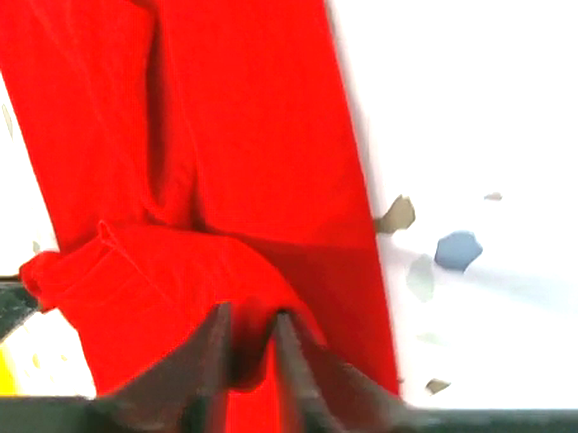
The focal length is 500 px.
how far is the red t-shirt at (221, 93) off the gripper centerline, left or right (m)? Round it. left by 0.01
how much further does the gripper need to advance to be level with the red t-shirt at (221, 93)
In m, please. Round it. 0.06
